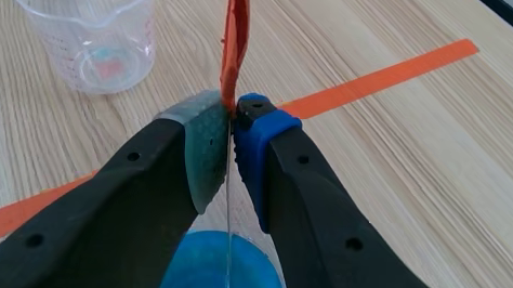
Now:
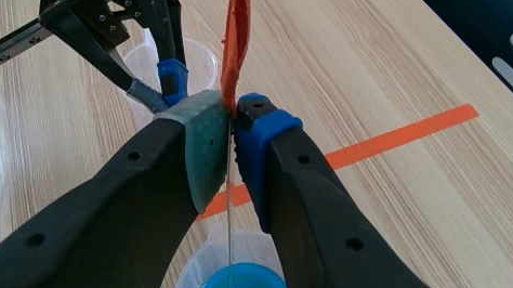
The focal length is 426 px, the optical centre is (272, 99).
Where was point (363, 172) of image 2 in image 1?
[353, 116]
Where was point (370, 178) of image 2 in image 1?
[362, 122]
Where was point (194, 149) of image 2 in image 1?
on the gripper
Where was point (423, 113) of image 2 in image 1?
[417, 49]
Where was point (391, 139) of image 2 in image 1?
[382, 77]
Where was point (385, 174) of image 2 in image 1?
[381, 117]
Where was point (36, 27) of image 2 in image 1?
out of view
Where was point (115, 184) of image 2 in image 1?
on the gripper
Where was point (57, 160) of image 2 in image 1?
out of view
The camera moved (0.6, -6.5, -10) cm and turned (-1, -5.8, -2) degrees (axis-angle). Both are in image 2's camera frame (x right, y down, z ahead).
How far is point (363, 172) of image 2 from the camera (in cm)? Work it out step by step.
Same point in image 1: (353, 116)
Lens distortion: small
With the camera's turn undone = (353, 116) rotated by (1, 5.8, 2) degrees = (398, 113)
Parallax in y = 113 - 172 = -59 px
Pixels from centre = 113 - 99 = 14 px
Depth = (focal length × move down - pixels from centre × move ahead) / parallax = (426 × (-6.5) - 14 × (-10)) / (-59) = (-2769 - (-140)) / (-59) = -2629 / (-59) = 44.6 cm
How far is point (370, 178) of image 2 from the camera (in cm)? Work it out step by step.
Same point in image 1: (362, 122)
Lens distortion: small
With the camera's turn undone = (362, 122) rotated by (1, 5.8, 2) degrees = (407, 119)
Parallax in y = 119 - 178 = -59 px
Pixels from centre = 119 - 99 = 20 px
Depth = (focal length × move down - pixels from centre × move ahead) / parallax = (426 × (-6.5) - 20 × (-10)) / (-59) = (-2769 - (-200)) / (-59) = -2569 / (-59) = 43.5 cm
